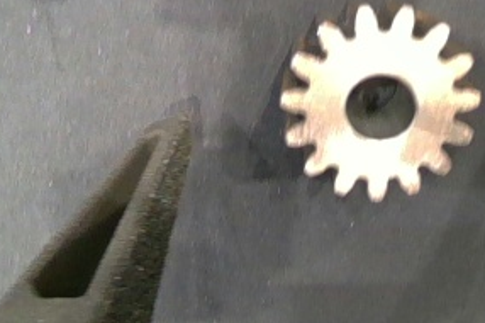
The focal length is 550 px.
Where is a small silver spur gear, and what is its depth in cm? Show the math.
Position in the image: (384, 65)
Opposite edges: (361, 7), (395, 179)
Size in pixels = √((395 − 361)² + (179 − 7)²) = 175 px
Actual size ≈ 3.8 cm
Depth = focal length × actual size / size in pixels = 550 × 3.8 / 175 = 11.9 cm
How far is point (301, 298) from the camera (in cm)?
16.1
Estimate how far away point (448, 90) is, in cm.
11.5
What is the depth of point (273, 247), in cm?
15.5
